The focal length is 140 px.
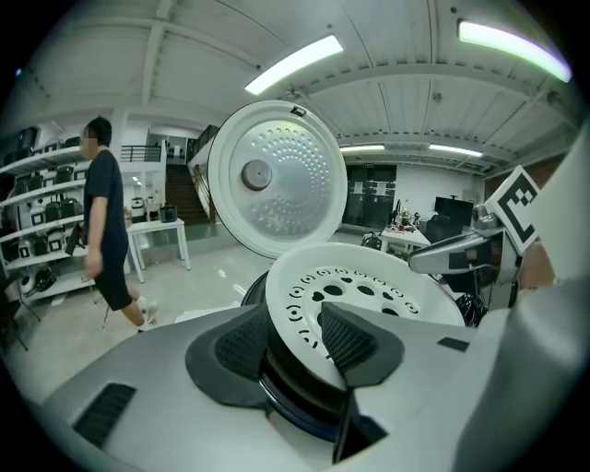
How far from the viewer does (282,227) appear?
0.228 m

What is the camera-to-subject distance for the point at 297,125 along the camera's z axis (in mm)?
207

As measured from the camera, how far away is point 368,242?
2.777 meters

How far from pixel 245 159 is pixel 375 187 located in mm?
5163

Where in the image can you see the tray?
[369,295]

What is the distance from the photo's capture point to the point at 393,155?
133.90 inches

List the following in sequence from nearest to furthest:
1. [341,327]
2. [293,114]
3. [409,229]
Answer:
[341,327] → [293,114] → [409,229]

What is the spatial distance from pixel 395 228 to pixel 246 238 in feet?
7.614

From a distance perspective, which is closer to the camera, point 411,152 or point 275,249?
point 275,249

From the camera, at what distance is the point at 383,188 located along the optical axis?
4122 millimetres

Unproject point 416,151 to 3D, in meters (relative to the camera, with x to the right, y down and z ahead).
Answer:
(3.215, -2.262, 2.709)

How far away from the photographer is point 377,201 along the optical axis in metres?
4.323

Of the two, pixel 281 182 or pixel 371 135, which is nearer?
pixel 281 182

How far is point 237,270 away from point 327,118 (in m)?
3.385

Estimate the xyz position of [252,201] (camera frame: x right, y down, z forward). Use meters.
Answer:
(-0.064, -0.049, 0.191)

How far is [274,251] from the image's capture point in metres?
0.211

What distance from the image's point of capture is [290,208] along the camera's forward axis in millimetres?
233

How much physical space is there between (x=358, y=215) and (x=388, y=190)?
53.76 inches
